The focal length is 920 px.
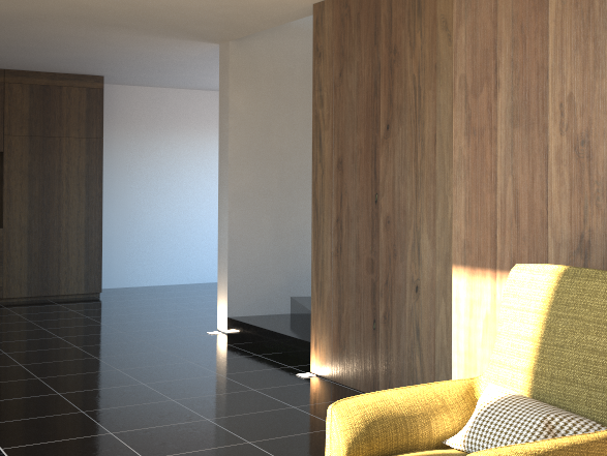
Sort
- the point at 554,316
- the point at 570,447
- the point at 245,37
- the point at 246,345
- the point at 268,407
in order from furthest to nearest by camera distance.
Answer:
the point at 245,37
the point at 246,345
the point at 268,407
the point at 554,316
the point at 570,447

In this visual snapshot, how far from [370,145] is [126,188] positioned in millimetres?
7031

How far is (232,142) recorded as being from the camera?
8.51 metres

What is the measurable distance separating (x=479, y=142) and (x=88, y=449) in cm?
263

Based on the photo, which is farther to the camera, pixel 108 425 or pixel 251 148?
pixel 251 148

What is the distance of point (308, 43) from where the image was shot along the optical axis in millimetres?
8676

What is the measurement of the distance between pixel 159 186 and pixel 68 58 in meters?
3.15

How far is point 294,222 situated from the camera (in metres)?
8.74

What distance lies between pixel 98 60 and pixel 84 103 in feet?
4.66

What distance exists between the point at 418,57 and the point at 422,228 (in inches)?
40.9

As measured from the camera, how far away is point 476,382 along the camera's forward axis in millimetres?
3295

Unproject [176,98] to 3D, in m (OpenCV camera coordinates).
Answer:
(-1.74, -1.78, 12.70)

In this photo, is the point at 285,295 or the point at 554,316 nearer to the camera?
the point at 554,316

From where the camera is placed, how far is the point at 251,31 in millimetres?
7886

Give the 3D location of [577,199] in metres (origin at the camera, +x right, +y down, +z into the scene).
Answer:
(1.00, -0.10, 3.27)

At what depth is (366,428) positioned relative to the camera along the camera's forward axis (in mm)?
2954

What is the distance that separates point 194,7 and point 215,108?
20.1 ft

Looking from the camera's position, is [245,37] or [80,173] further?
[80,173]

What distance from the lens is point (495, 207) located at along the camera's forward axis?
12.1ft

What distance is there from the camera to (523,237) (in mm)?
3532

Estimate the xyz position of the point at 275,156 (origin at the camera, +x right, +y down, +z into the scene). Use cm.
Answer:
(-26, -67, 866)

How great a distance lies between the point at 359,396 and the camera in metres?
3.03

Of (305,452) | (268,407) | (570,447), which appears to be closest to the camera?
(570,447)
